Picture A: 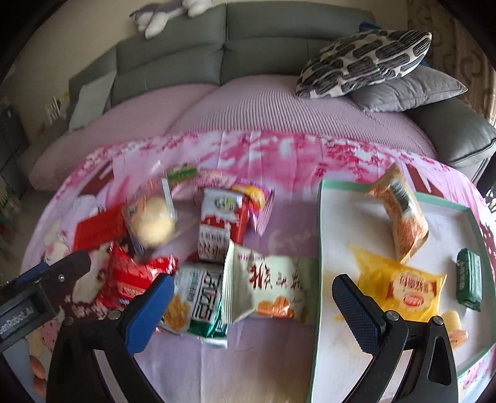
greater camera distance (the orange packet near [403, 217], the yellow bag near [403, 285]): The orange packet
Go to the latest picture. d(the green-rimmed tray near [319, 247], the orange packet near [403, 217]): 9.5 cm
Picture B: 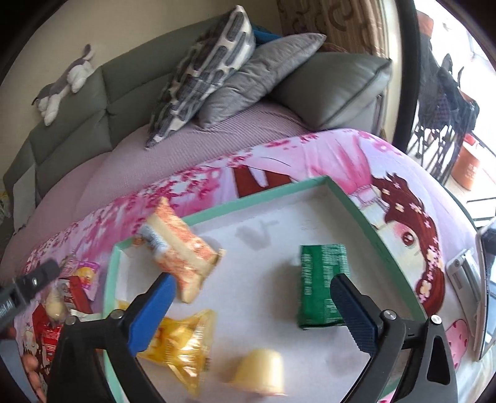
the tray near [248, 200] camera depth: 21.8 cm
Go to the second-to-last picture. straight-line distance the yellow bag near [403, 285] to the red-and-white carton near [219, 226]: 15.8 cm
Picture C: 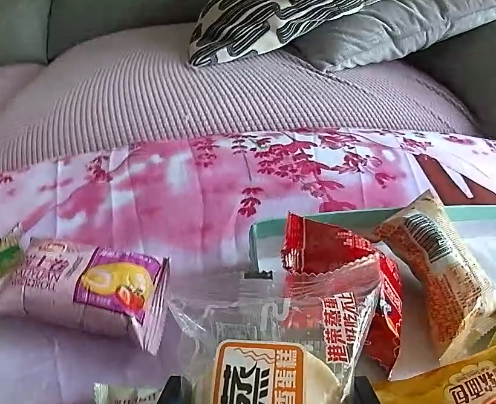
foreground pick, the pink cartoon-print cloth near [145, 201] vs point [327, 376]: Point [327, 376]
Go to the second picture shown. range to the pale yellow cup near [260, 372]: 10.0 cm
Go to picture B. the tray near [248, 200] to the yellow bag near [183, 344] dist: 16.2 cm
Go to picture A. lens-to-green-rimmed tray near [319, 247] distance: 15.2 cm
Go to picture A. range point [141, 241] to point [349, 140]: 35.8 cm
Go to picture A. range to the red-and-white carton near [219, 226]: 16.5 cm
